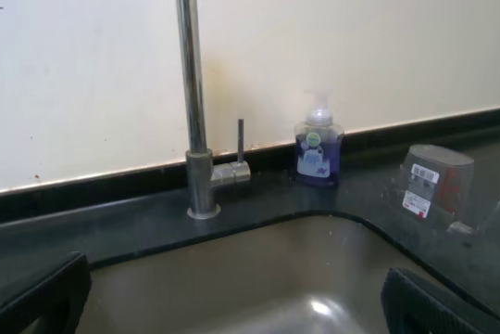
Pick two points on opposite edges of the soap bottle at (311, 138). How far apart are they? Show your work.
True size ≈ 7.2 cm
Edges: (295, 138), (341, 138)
Size in pixels = 341 - 295 = 46 px
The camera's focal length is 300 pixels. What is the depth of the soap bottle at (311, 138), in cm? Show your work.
Distance = focal length * true size / size in pixels = 300 * 7.2 / 46 = 47.0 cm
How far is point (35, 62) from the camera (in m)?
0.386
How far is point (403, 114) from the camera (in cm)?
63.0
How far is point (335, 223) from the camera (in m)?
0.430
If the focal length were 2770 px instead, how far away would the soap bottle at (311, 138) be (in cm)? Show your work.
Distance = focal length * true size / size in pixels = 2770 * 7.2 / 46 = 433.6 cm
